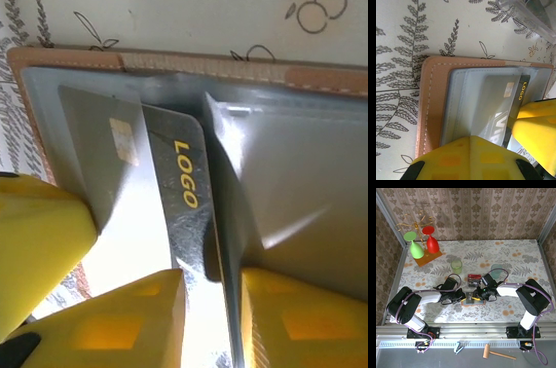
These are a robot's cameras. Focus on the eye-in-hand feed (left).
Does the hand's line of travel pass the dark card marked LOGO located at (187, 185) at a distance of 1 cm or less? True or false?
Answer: false
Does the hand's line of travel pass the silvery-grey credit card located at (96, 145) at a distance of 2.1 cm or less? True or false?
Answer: false
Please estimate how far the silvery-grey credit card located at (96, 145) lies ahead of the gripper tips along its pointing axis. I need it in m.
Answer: 0.031 m
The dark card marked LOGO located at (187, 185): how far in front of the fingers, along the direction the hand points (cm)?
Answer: 0.8 cm
